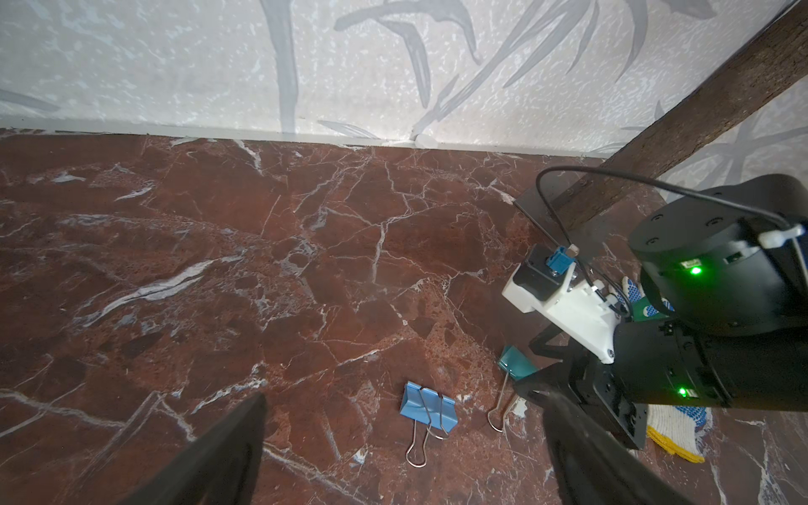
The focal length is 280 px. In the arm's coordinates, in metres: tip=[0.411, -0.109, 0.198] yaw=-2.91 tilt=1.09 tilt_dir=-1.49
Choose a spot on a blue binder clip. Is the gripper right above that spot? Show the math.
Blue binder clip: pixel (427, 407)
Spot straight below the gripper: (341, 439)
Offset right in the image ≈ 0.073 m
Offset up in the image ≈ 0.024 m
Image right, in the arm's axes = (cos(yaw), sin(yaw)) = (cos(-2.91), sin(-2.91)) = (-0.973, -0.230)
Image up, in the arm's axes = (-sin(yaw), cos(yaw)) = (0.230, -0.973)
Move = offset right × image right + offset up × image up = 0.073 × (-0.973, -0.230) + 0.024 × (0.230, -0.973) = (-0.066, -0.040) m
Target = tip + move = (0.411, -0.109) + (-0.066, -0.040) = (0.345, -0.149) m
Length of the move = √((-0.066)² + (-0.040)²) = 0.077 m
Lined up (within 0.02 m)? 0.077 ≥ 0.02, so no
